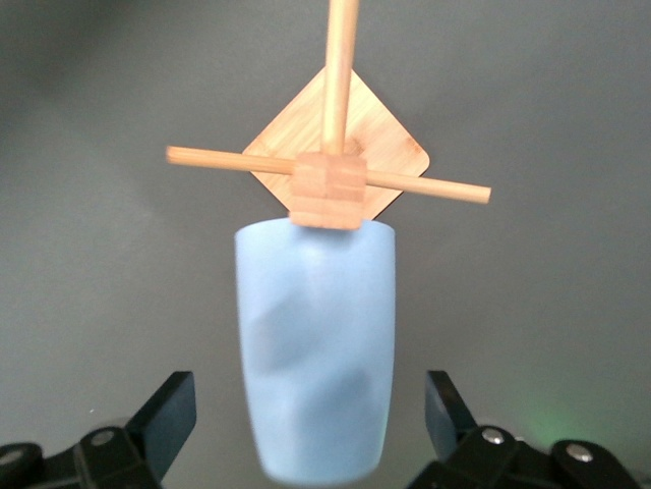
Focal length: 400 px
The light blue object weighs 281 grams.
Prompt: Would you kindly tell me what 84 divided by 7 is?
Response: 84 divided by 7 is 12.

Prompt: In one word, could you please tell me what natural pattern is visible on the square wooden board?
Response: Grain

Prompt: what is distance of point (534, 186) to the camera
Roughly is fine.
Response: 47 cm

Prompt: Tell me if point (465, 227) is farther away than the cup at pixel (316, 347). (Y/N)
Response: Y

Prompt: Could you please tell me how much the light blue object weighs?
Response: 281 grams

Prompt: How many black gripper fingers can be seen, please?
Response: There are two black gripper fingers.

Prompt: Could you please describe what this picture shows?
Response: A light blue cup-like object sits by a wooden stand with pegs and a square base on a plain grey surface, with two black gripper fingers at the bottom corners.

